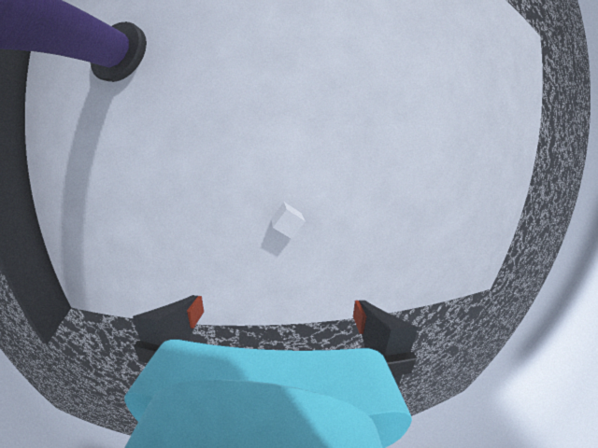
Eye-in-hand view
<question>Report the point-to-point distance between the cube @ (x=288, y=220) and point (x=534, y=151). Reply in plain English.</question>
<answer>About 692 mm, straight-line.</answer>
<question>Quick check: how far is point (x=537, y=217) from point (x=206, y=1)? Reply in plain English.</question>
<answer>Somewhere around 3012 mm.</answer>
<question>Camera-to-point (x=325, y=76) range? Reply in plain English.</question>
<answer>The camera is 280 mm from point (x=325, y=76).</answer>
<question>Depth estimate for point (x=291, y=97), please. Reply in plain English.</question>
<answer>Approximately 286 mm.</answer>
